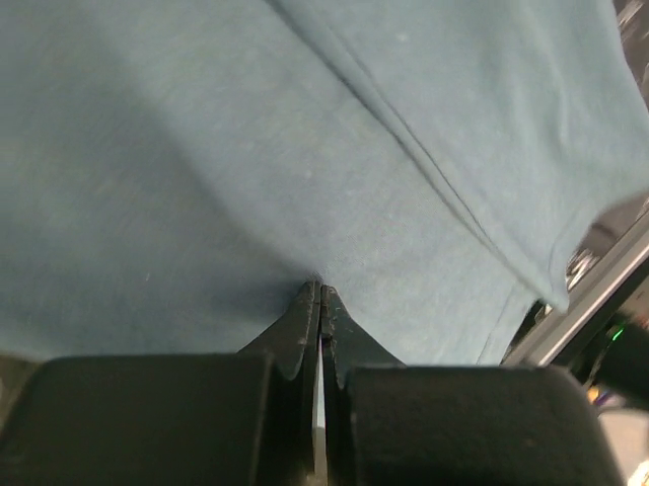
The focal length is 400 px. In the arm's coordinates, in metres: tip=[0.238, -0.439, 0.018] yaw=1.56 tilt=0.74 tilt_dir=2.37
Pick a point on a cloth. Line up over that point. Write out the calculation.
Cloth: pixel (416, 154)
Spot straight below the gripper: (304, 285)
Offset right in the image ~ 0.053 m
Offset up in the image ~ 0.050 m
Image right, in the arm's axes = (cos(yaw), sin(yaw)) = (cos(1.56), sin(1.56)) = (0.011, 1.000)
Image up, in the arm's axes = (-sin(yaw), cos(yaw)) = (-1.000, 0.011)
Move = offset right * image right + offset up * image up = 0.053 * (0.011, 1.000) + 0.050 * (-1.000, 0.011) = (-0.049, 0.054) m
Target = tip + move = (0.238, -0.439) + (-0.049, 0.054) = (0.189, -0.385) m
Length of the move = sqrt((-0.049)**2 + 0.054**2) = 0.073 m
Lined up before moving (within 0.02 m)? 0.073 >= 0.02, so no
